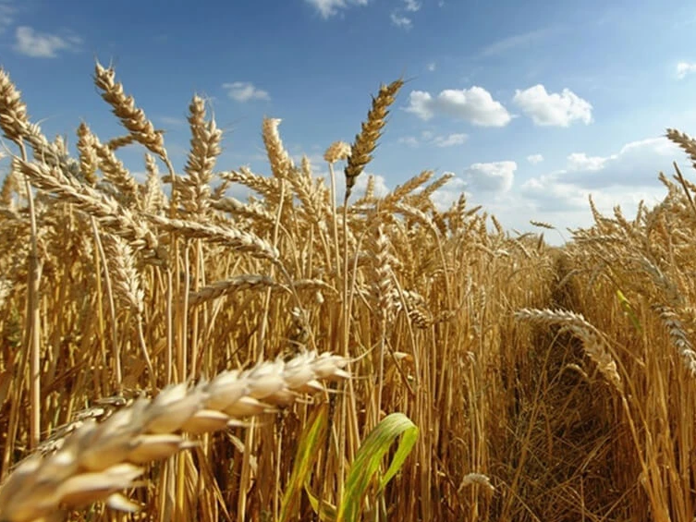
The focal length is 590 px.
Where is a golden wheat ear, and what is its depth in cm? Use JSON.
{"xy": [370, 134], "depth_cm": 39.2}
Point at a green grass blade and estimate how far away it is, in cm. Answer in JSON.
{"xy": [303, 465], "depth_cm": 36.0}
